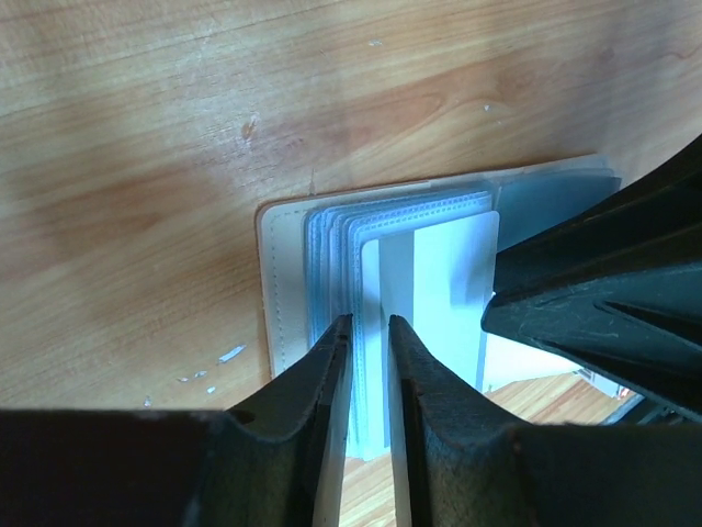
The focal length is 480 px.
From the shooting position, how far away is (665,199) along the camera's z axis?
0.478 feet

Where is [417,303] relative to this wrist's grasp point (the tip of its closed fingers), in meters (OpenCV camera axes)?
(0.017, -0.005, 0.010)

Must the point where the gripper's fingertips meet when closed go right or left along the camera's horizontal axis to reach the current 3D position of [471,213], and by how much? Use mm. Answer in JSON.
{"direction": "right", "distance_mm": 35}

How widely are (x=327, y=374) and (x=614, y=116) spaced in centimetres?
17.8

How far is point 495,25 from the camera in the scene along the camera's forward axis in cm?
14.8

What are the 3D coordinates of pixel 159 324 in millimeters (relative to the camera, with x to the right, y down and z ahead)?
(-52, 17, 130)

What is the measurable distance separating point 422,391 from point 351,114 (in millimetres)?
82

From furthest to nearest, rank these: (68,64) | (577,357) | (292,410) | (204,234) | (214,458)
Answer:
(577,357)
(204,234)
(68,64)
(292,410)
(214,458)

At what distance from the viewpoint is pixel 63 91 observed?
99mm

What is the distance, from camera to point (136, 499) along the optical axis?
0.03 m

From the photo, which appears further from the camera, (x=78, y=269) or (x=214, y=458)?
(x=78, y=269)

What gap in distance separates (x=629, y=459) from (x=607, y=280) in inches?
4.71

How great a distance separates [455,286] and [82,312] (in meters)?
0.11

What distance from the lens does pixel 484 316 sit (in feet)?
0.52

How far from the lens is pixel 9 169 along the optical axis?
10.0cm

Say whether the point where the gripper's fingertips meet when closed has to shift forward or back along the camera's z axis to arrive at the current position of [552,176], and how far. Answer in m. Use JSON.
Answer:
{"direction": "forward", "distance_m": 0.035}

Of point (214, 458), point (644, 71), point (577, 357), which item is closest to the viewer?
point (214, 458)

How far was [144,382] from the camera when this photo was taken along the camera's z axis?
0.14m

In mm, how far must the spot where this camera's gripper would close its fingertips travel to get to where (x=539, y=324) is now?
56

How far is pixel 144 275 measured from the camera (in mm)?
123

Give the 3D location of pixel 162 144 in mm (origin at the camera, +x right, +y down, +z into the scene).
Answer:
(-44, -28, 113)

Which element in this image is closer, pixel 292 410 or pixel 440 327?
pixel 292 410

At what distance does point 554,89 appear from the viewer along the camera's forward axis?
0.17 meters

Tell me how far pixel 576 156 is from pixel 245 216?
0.14 metres

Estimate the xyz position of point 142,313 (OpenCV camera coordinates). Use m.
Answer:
(-0.055, 0.013, 0.127)

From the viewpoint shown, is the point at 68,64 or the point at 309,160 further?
the point at 309,160

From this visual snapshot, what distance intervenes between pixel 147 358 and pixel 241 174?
5.7 centimetres
